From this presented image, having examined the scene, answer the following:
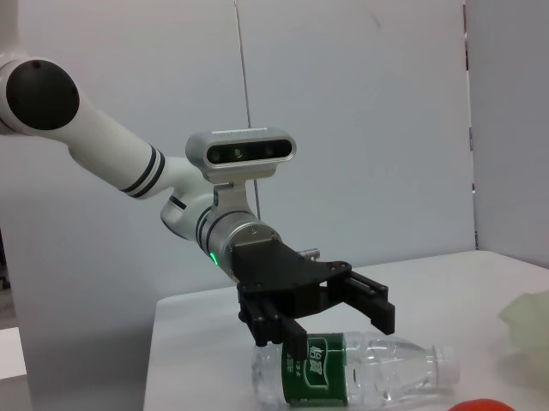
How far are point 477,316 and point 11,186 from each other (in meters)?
0.69

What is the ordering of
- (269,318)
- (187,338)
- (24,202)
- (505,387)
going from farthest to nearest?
(24,202) → (187,338) → (505,387) → (269,318)

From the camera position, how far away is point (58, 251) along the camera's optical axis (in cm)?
82.1

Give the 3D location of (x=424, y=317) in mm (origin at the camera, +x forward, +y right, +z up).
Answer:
(662, 182, -141)

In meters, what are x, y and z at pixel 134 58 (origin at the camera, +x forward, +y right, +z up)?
(0.817, -0.228, 0.232)

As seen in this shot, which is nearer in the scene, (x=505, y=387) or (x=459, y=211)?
(x=505, y=387)

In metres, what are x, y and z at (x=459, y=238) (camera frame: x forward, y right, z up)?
(0.987, 0.338, -0.060)

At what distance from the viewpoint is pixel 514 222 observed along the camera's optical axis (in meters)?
0.89

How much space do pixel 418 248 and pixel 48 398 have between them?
685mm

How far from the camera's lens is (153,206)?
0.84 metres

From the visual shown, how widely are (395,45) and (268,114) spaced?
0.26 m

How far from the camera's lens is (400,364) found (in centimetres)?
45.9

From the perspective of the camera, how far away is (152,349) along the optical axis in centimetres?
64.0

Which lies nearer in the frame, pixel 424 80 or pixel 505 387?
pixel 505 387

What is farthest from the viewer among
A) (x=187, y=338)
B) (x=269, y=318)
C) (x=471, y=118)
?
(x=471, y=118)

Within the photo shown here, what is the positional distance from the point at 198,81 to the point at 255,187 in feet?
0.65

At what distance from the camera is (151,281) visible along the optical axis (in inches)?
33.84

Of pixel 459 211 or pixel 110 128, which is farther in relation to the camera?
pixel 459 211

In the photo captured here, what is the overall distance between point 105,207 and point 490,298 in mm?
587

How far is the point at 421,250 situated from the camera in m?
0.97

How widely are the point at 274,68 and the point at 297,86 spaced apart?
0.05 m

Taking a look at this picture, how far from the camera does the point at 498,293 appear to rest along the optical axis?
727 millimetres

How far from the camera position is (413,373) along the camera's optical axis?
45.9 cm
